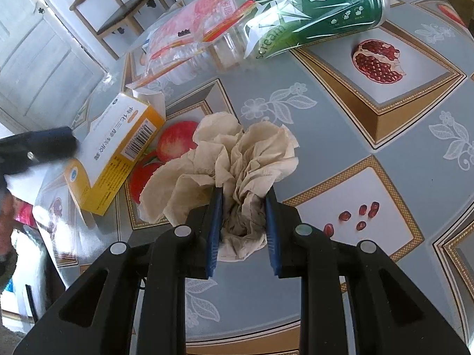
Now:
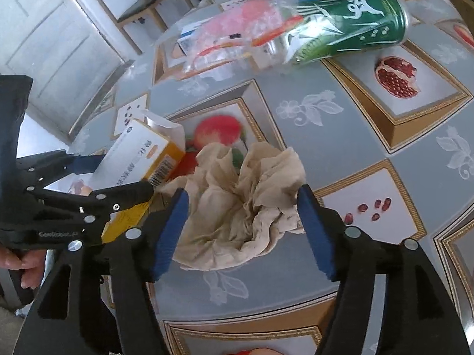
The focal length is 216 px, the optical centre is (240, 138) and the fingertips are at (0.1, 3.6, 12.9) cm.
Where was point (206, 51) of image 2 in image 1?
[157, 53]
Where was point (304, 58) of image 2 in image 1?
[267, 49]
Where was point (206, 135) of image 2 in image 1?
[170, 143]
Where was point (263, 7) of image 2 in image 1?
out of view
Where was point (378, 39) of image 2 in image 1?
[353, 21]
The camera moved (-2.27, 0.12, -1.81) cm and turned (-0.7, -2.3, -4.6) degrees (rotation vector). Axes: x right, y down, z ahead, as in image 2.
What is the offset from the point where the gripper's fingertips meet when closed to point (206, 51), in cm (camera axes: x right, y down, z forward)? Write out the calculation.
Match in image 1: (157, 53)
Lens distortion: too large to triangulate
Depth ≈ 16.4 cm
Right of the camera ≈ -2.8 cm
Down from the camera ≈ -7.1 cm
From the fingertips = (right, down, depth) - fingertips = (-2.8, -7.1, 16.4) - (0.1, 3.6, 12.9) = (-2.9, -10.7, 3.5) cm
Between the fingers? no
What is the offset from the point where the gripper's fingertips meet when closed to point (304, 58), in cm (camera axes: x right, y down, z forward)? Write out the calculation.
Match in image 1: (267, 49)
Lens distortion: too large to triangulate
Depth ≈ 17.9 cm
Right of the camera ≈ 5.7 cm
Down from the camera ≈ -7.3 cm
From the fingertips = (right, down, depth) - fingertips = (5.7, -7.3, 17.9) - (0.1, 3.6, 12.9) = (5.6, -10.9, 5.0) cm
Between the fingers? no
